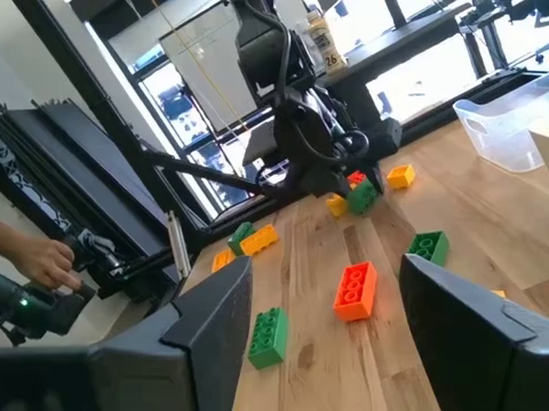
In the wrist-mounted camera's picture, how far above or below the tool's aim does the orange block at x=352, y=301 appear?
6.3 inches down.
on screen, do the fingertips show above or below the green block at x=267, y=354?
Above.
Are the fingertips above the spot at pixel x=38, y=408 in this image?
Yes.
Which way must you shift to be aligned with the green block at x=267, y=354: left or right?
Left.
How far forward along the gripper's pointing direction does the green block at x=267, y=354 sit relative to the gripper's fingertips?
Roughly 7.9 inches.
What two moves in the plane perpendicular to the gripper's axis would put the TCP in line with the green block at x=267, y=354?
1.6 inches left and 8.4 inches down.
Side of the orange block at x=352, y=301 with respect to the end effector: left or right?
Right.
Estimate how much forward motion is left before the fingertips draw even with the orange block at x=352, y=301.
Roughly 8.4 inches.
